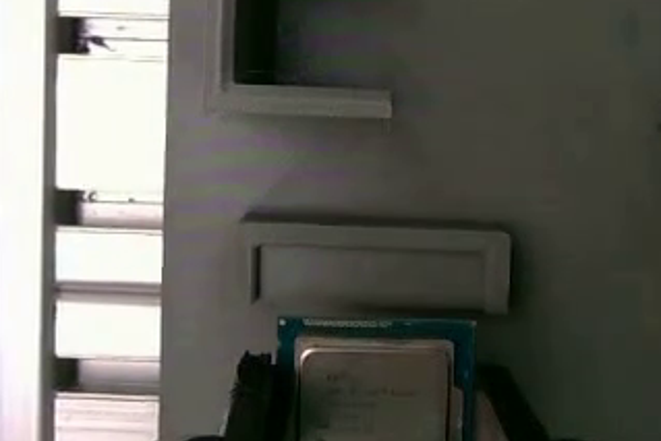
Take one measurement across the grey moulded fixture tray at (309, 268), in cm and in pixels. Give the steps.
Actual size: about 5.6 cm
Edge pixels: (241, 263), (508, 276)
Size in the image = sqrt((508 - 241)^2 + (276 - 263)^2) = 267 px
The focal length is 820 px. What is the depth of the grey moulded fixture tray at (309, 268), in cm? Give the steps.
Depth = focal length * actual size / size in the image = 820 * 5.6 / 267 = 17.2 cm
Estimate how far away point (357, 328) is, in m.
0.157
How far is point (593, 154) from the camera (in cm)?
18.2
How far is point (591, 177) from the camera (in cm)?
18.3
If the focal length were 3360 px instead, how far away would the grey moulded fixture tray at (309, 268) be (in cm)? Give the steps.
Depth = focal length * actual size / size in the image = 3360 * 5.6 / 267 = 70.5 cm
